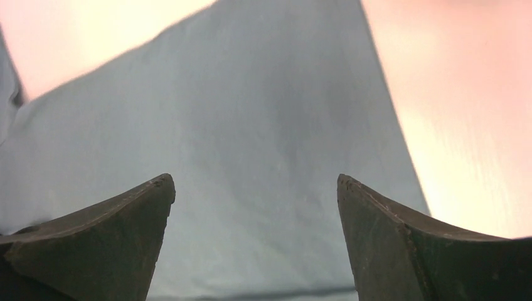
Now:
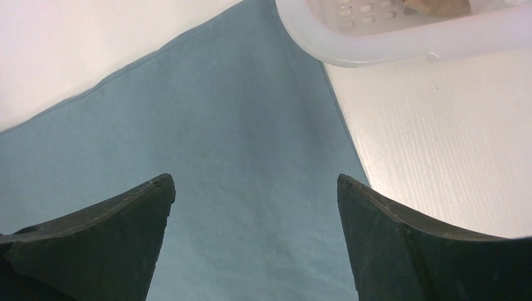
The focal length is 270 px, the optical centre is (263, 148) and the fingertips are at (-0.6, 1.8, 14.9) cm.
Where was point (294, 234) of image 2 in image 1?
[326, 184]
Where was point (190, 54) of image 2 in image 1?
[240, 7]
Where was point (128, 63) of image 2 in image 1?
[184, 15]
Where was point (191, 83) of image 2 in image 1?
[238, 35]
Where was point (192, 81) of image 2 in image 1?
[240, 33]
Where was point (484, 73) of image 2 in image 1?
out of view
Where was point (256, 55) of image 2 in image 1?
[302, 12]
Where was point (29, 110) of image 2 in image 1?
[86, 64]
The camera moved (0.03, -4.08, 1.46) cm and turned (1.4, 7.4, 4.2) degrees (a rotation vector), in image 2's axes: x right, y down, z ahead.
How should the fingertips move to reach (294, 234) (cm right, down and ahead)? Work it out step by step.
Same point in image 1: (326, 184)
Lens distortion: small
Corrected for the turn = (326, 184) rotated by (-1.4, -7.4, -4.2) degrees = (293, 187)
Disparity in y = 187 - 234 = -47 px
Pixels from centre = 187 - 148 = 39 px
Depth = (focal length * move down - pixels from centre * move ahead) / disparity = (270 * (-4.08) - 39 * 1.46) / (-47) = (-1101.6 - 56.94) / (-47) = -1158.54 / (-47) = 24.6 cm
Right of the camera = (x - centre x) * depth / focal length = (294 - 263) * 24.6 / 270 = 2.8 cm
Down from the camera = (y - centre y) * depth / focal length = (234 - 148) * 24.6 / 270 = 7.8 cm
From the fingertips = (right, down, depth) - fingertips = (2.8, 7.8, 24.6) - (-0.6, 1.8, 14.9) = (3.4, 6.0, 9.7) cm
Is that point where the fingertips would close? no
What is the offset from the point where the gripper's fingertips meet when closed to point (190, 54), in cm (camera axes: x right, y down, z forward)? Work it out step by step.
Same point in image 1: (240, 7)
Lens distortion: small
Corrected for the turn = (240, 7) rotated by (-1.4, -7.4, -4.2) degrees = (195, 16)
Disparity in y = 16 - 54 = -38 px
Pixels from centre = 16 - 148 = -132 px
Depth = (focal length * move down - pixels from centre * move ahead) / disparity = (270 * (-4.08) - (-132) * 1.46) / (-38) = (-1101.6 - (-192.72)) / (-38) = -908.88 / (-38) = 23.9 cm
Right of the camera = (x - centre x) * depth / focal length = (190 - 263) * 23.9 / 270 = -6.5 cm
Down from the camera = (y - centre y) * depth / focal length = (54 - 148) * 23.9 / 270 = -8.3 cm
From the fingertips = (right, down, depth) - fingertips = (-6.5, -8.3, 23.9) - (-0.6, 1.8, 14.9) = (-5.9, -10.1, 9.0) cm
Is that point where the fingertips would close? no
